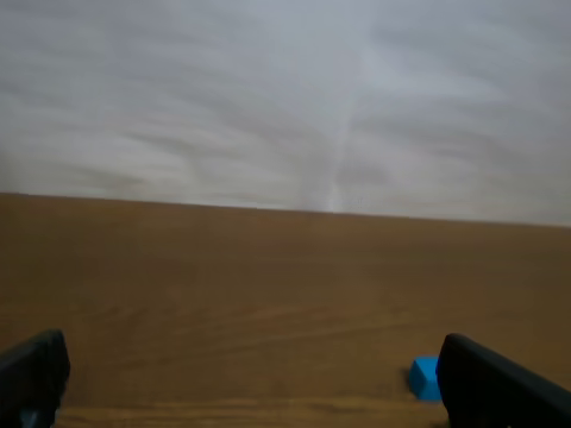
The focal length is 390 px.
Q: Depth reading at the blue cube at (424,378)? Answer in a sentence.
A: The image puts the blue cube at (424,378) at a depth of 36.0 cm.
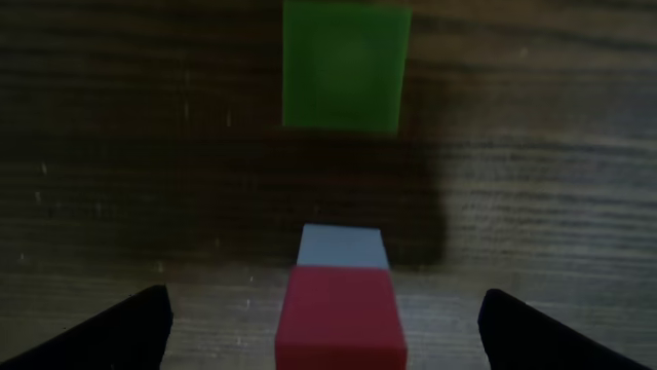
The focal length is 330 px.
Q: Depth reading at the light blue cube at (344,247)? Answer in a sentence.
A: The image puts the light blue cube at (344,247) at a depth of 9.9 cm.
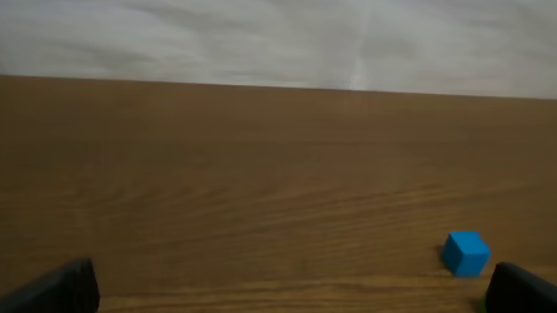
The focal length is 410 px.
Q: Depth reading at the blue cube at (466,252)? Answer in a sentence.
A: The image puts the blue cube at (466,252) at a depth of 33.8 cm.
